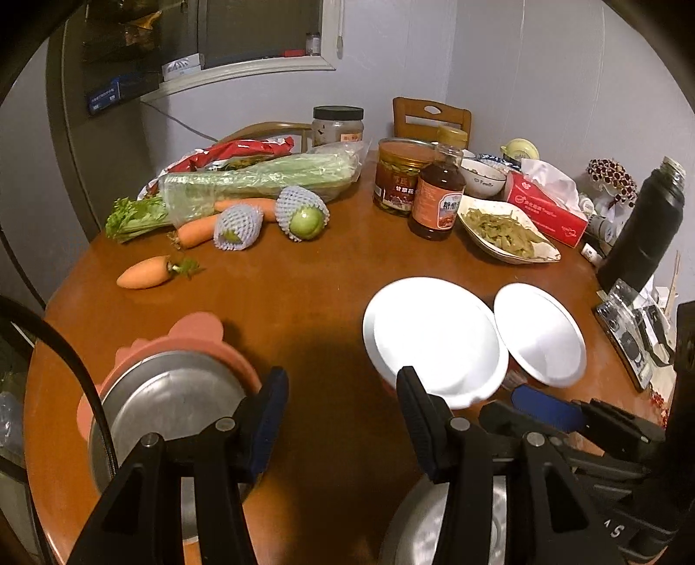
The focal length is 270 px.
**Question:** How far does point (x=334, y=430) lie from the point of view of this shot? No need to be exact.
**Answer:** Roughly 7 inches.

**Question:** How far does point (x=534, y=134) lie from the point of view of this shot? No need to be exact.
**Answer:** Roughly 26 inches.

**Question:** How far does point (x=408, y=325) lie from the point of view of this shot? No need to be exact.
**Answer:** Roughly 8 inches.

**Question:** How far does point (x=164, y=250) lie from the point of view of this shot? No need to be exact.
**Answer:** Roughly 12 inches.

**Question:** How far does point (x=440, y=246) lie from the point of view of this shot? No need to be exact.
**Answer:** Roughly 13 inches.

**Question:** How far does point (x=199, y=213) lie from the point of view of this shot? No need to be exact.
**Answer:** Roughly 12 inches.

